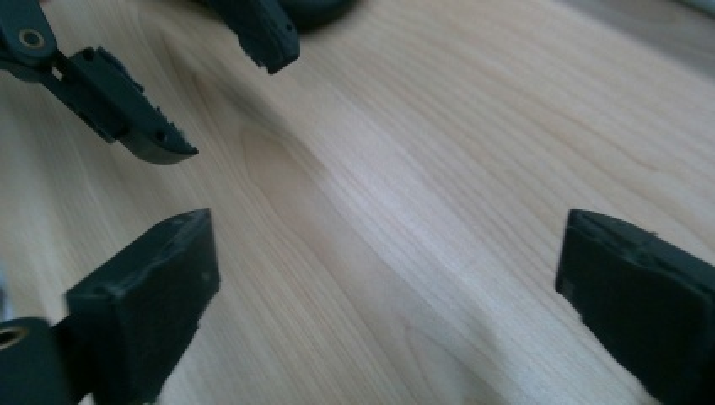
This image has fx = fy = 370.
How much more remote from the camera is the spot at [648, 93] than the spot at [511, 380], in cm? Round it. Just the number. 5
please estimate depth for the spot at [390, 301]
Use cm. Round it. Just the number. 14
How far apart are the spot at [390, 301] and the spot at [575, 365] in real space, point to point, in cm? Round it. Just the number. 7
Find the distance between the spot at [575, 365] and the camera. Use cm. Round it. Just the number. 13
